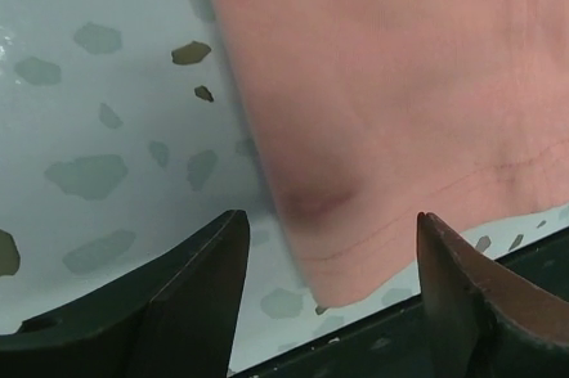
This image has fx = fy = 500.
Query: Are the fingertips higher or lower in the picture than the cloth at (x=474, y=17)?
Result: The fingertips are lower in the picture.
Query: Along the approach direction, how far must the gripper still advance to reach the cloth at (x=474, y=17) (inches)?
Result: Only counting the approach direction, the cloth at (x=474, y=17) is forward of the fingertip plane by 2.4 in.
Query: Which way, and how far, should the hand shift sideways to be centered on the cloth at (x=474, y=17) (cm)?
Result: The left-right offset of the cloth at (x=474, y=17) with respect to the end effector is 4.7 cm right.
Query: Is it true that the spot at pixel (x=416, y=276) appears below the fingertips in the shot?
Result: Yes.
